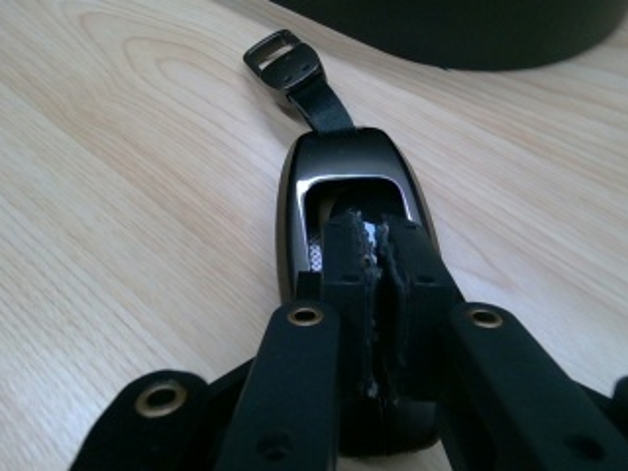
In camera coordinates, the fob located at 350,161 has a depth of 10.3 cm.
The actual distance between the spot at pixel 544,346 and the fob located at 350,161 is close to 6.8 cm.
Seen from the camera, the spot at pixel 505,85 lies at a depth of 15.6 cm.
The z-distance from the camera to the spot at pixel 348,418 is 7.8 cm.
